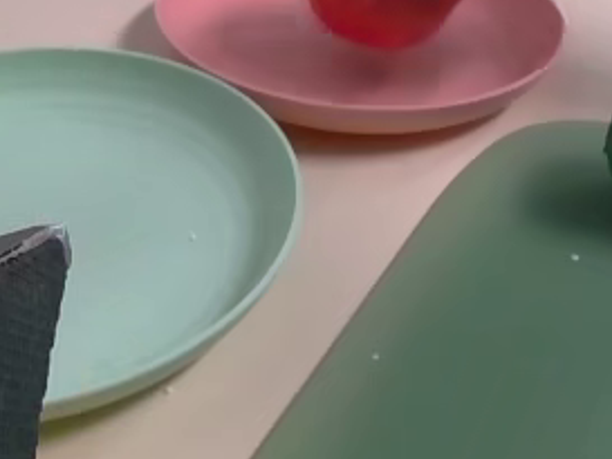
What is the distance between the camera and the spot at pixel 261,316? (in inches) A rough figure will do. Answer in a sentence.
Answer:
The spot at pixel 261,316 appears at a camera distance of 11 in.
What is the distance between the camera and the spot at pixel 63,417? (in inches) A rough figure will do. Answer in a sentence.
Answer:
The spot at pixel 63,417 appears at a camera distance of 10 in.
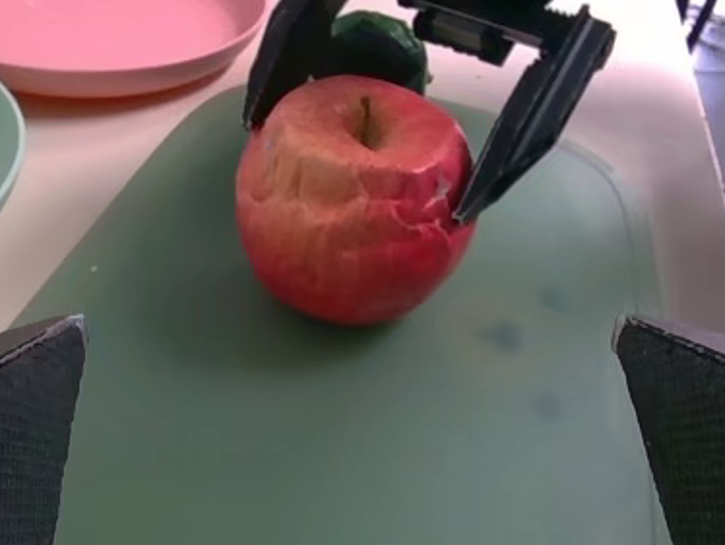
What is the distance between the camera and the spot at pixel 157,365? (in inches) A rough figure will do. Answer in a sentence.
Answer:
The spot at pixel 157,365 appears at a camera distance of 9 in.
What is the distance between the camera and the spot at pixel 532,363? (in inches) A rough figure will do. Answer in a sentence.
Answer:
The spot at pixel 532,363 appears at a camera distance of 10 in.
